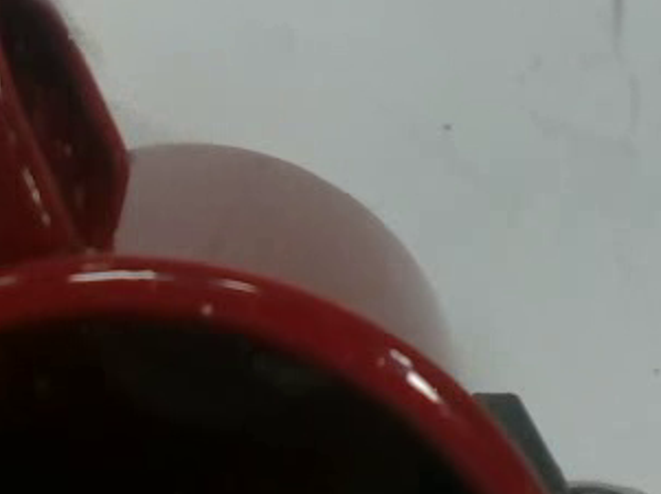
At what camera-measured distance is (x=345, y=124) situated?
0.846 ft

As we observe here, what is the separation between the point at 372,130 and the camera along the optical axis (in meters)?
0.258

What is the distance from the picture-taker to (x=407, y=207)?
260 millimetres

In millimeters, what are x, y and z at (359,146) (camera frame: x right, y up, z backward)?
(6, 20, -259)

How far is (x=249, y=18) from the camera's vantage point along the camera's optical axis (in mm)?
255

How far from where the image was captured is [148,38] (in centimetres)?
25.7

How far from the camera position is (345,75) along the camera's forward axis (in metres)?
0.256

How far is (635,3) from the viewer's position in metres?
0.250

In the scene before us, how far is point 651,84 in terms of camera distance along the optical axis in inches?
9.96

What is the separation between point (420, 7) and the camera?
253 millimetres
